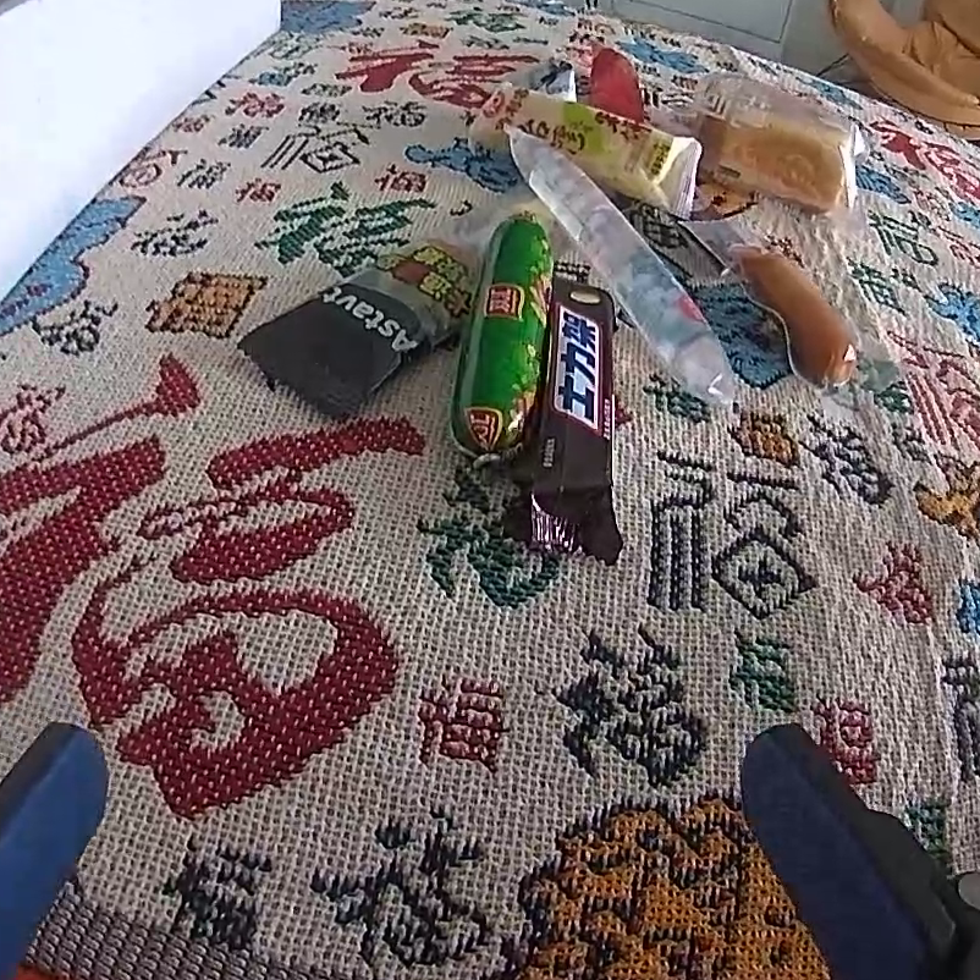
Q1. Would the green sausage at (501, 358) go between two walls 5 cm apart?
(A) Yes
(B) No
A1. A

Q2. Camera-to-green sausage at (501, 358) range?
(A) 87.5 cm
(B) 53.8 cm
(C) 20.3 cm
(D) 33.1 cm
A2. C

